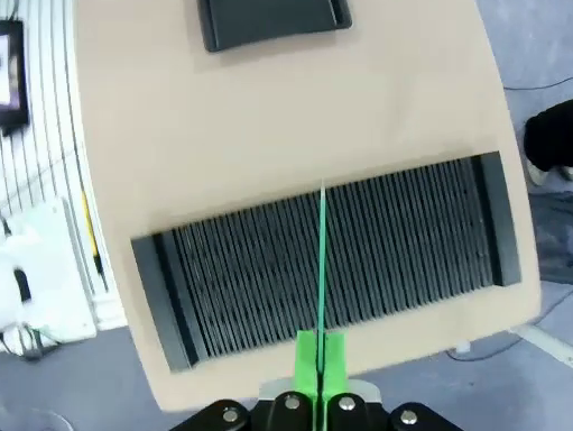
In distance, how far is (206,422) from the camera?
0.299 ft

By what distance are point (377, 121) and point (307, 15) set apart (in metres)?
0.178

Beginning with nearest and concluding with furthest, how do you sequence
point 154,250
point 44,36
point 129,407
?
point 154,250
point 44,36
point 129,407

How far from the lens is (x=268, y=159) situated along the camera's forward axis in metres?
0.517

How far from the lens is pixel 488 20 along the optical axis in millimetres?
1387

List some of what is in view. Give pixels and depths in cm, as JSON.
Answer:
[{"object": "long rack", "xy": [425, 247], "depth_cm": 49.7}]

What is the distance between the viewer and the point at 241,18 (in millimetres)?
506

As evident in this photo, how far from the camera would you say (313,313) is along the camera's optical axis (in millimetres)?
498

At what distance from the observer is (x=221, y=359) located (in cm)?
52.3

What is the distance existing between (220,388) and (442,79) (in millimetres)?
537

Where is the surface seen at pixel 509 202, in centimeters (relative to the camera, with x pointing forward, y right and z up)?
(47.0, 29.2, 2.1)

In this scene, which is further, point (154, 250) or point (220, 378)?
point (220, 378)

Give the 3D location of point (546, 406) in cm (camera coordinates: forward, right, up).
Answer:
(145.0, 122.2, -88.7)

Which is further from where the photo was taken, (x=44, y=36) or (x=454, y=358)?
(x=454, y=358)

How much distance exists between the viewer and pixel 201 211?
519 millimetres

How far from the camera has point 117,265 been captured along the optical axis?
52.0cm

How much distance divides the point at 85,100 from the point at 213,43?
20.2cm

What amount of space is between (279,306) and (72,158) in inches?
18.06
